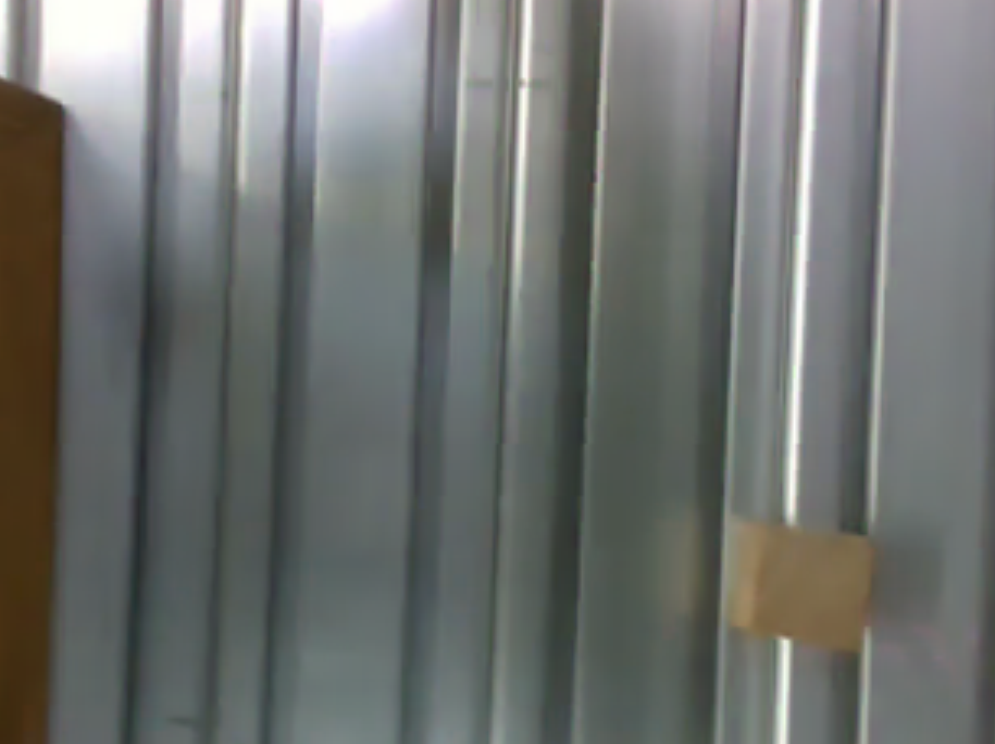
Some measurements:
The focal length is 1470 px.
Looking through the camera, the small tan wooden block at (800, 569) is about 389 mm away.
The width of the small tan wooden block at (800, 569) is 36 mm.
